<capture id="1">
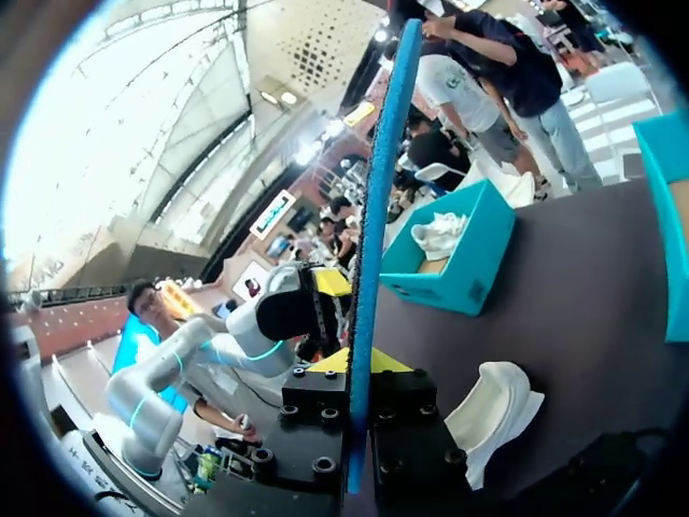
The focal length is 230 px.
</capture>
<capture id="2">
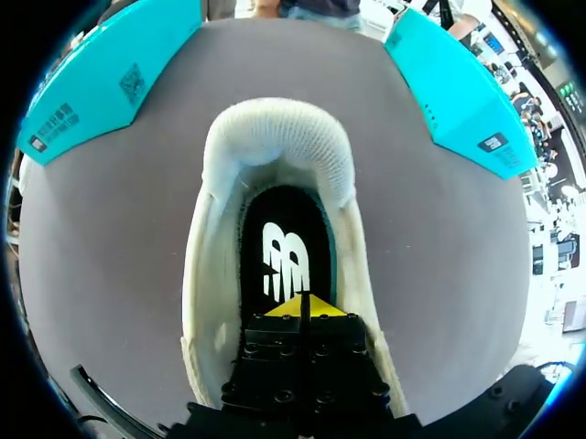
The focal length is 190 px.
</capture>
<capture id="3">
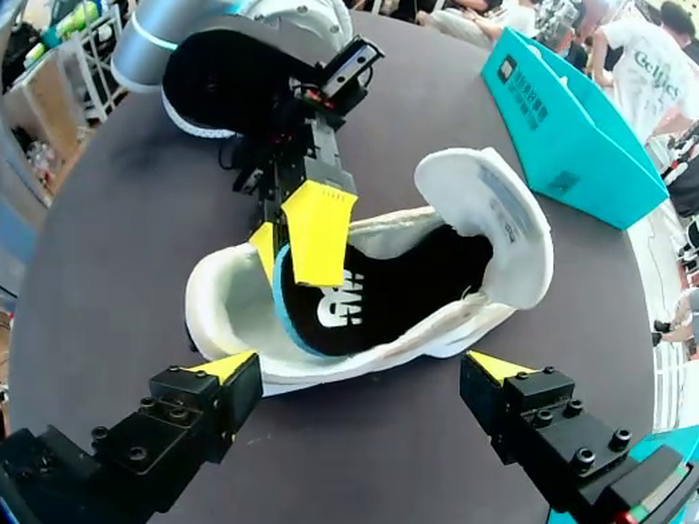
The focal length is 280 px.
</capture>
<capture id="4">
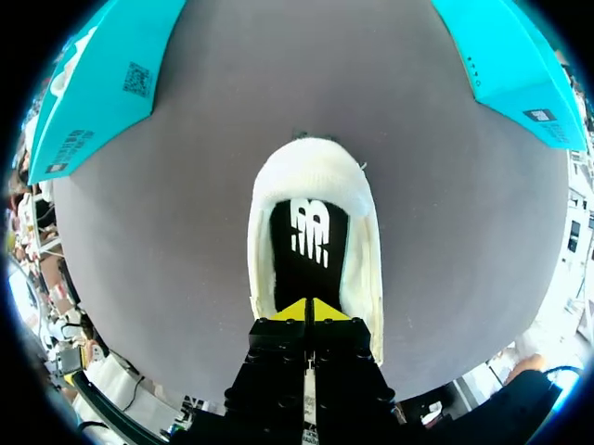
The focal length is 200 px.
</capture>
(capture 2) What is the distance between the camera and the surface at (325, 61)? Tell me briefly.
Approximately 0.21 m.
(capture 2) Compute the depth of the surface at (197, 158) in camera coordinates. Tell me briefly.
I'd say 0.15 m.
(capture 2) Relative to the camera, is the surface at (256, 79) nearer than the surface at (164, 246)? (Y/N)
N
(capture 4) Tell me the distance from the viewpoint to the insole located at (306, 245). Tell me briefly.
It's roughly 0.15 m from the lens.
